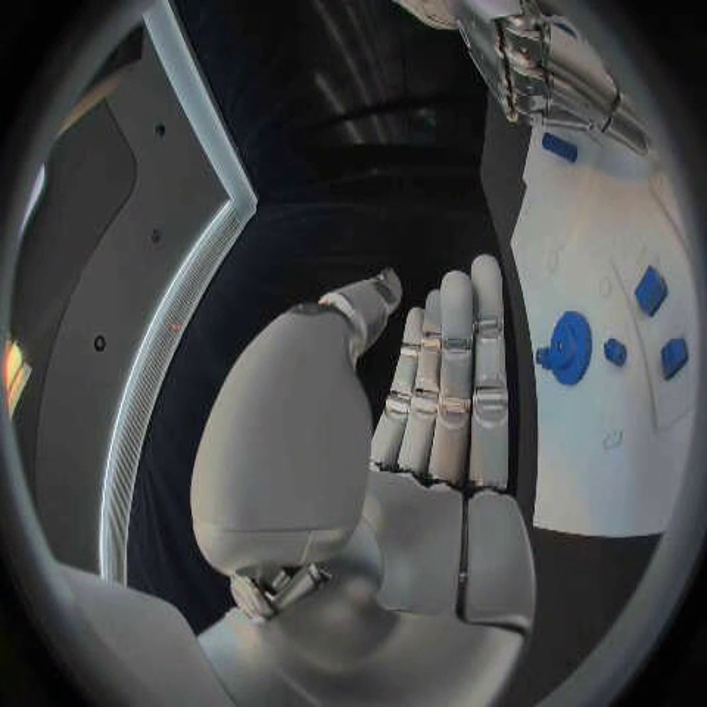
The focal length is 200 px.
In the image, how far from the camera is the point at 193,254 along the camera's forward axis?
843mm

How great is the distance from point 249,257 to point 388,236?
681mm

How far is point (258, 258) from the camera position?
2.782 feet

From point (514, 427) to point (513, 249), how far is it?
0.27m

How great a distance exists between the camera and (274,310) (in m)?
0.69

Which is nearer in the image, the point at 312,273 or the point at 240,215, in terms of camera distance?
the point at 312,273

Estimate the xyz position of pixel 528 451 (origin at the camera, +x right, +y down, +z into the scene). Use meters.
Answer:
(0.241, 0.109, 0.204)

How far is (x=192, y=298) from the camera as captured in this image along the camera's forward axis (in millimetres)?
854

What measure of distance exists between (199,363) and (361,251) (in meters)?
0.77

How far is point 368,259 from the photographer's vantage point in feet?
2.15

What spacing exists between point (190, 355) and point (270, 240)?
1.927ft

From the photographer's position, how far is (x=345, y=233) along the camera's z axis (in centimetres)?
72.7

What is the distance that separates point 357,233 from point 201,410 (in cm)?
81.3

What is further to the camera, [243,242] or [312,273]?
[243,242]

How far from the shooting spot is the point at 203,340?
0.76 m

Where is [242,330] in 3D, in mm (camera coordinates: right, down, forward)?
(-437, -73, 702)

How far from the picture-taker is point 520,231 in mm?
258

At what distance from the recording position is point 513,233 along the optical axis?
0.958 feet

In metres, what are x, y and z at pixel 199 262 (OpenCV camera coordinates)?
(-0.865, -0.407, 0.871)

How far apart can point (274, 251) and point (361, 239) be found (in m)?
0.42

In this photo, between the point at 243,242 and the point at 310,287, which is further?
the point at 243,242
